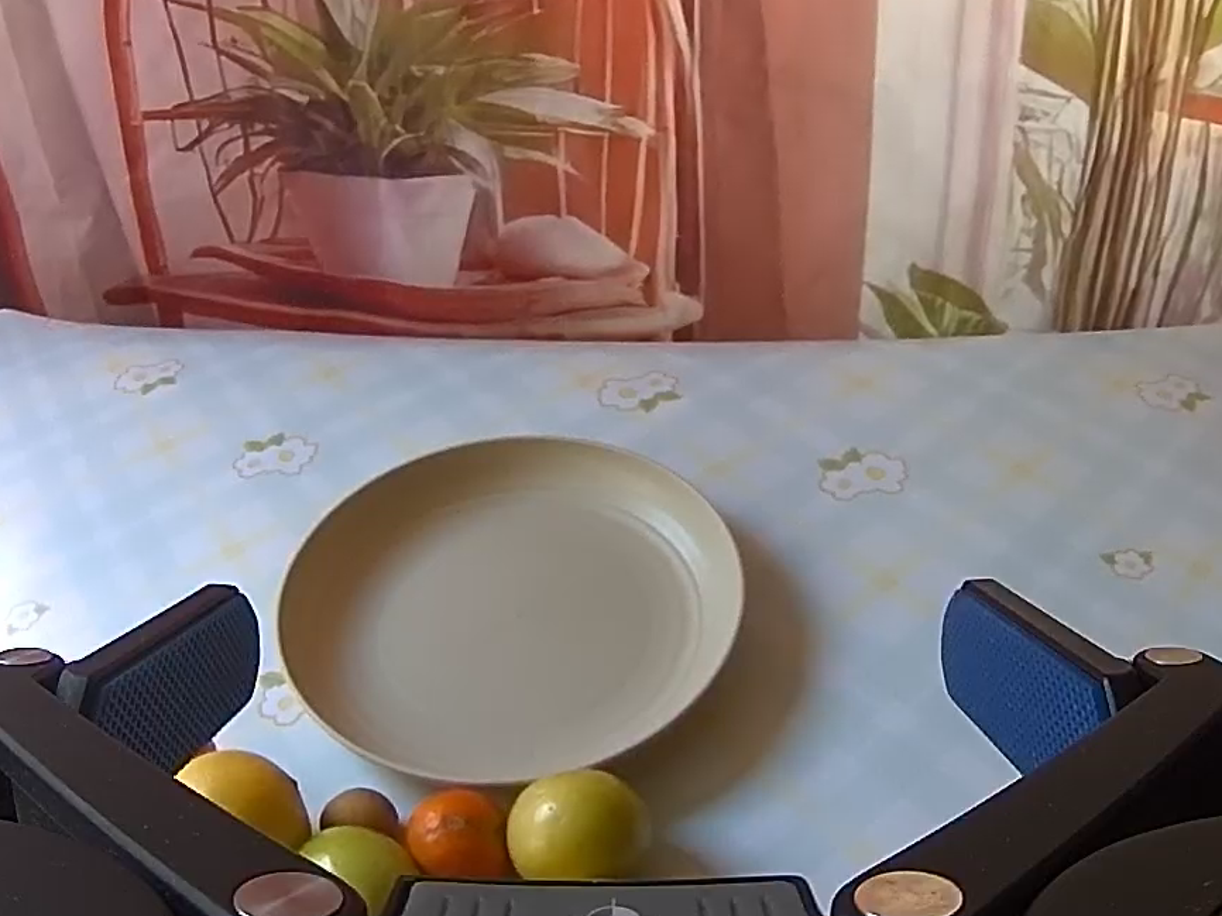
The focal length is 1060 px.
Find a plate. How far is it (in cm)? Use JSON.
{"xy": [504, 607], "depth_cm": 45.3}
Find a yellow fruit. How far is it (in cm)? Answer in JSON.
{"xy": [575, 824], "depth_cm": 31.8}
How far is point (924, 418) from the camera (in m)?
0.55
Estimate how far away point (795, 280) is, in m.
0.72
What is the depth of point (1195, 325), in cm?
67.1
